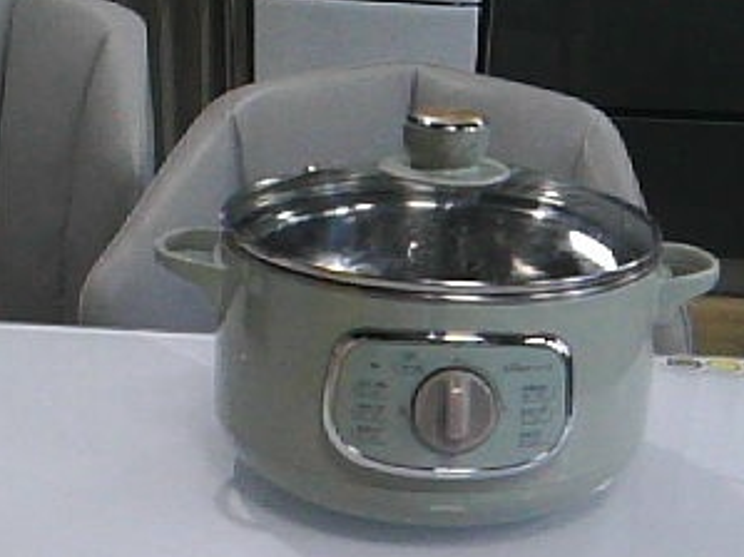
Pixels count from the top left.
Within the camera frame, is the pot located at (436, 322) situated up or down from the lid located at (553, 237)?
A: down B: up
A
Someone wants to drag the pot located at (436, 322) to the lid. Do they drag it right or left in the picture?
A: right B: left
A
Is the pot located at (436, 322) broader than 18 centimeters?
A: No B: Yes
B
